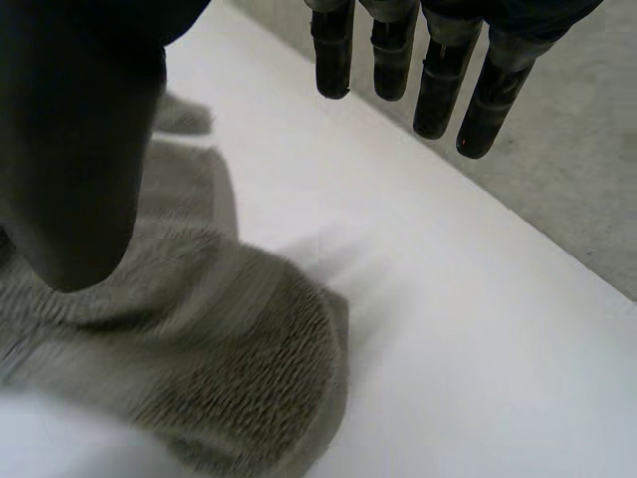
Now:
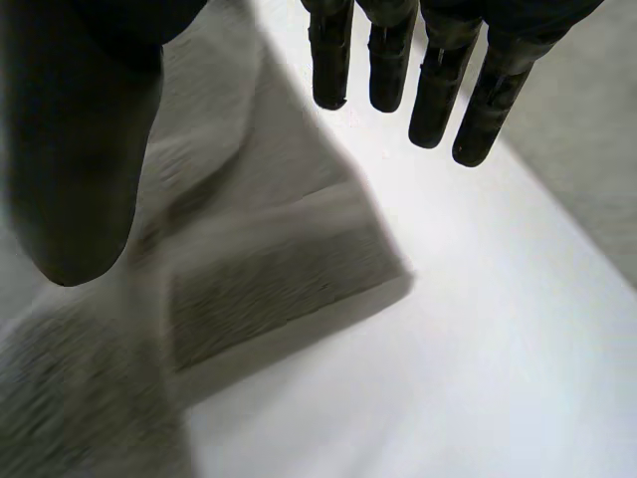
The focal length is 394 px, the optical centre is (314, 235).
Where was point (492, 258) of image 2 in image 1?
[548, 343]
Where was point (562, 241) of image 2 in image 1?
[598, 301]
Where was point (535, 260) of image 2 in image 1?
[586, 332]
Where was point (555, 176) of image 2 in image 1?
[565, 232]
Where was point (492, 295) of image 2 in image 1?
[568, 392]
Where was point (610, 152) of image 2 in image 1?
[616, 201]
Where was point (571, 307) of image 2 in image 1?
out of view
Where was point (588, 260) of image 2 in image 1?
[629, 316]
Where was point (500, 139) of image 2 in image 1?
[499, 204]
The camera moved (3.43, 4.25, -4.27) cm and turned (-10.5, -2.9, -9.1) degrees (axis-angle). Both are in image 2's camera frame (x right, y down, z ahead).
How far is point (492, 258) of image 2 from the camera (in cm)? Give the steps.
Match in image 1: (548, 343)
Lens distortion: small
Without the rotation = (548, 343) rotated by (10.5, 2.9, 9.1) degrees = (551, 307)
Parallax in x = 551 - 492 = 59 px
Pixels from centre = 551 - 314 = 237 px
Depth = (focal length · move right - pixels from centre · move ahead) / parallax = (394 · 3.43 - 237 · (-4.27)) / 59 = (1351.42 - (-1011.99)) / 59 = 2363.41 / 59 = 40.1 cm
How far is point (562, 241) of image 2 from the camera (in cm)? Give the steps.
Match in image 1: (598, 301)
Lens distortion: small
Without the rotation = (598, 301) rotated by (10.5, 2.9, 9.1) degrees = (613, 276)
Parallax in x = 613 - 562 = 51 px
Pixels from centre = 613 - 314 = 299 px
Depth = (focal length · move right - pixels from centre · move ahead) / parallax = (394 · 3.43 - 299 · (-4.27)) / 51 = (1351.42 - (-1276.73)) / 51 = 2628.15 / 51 = 51.5 cm
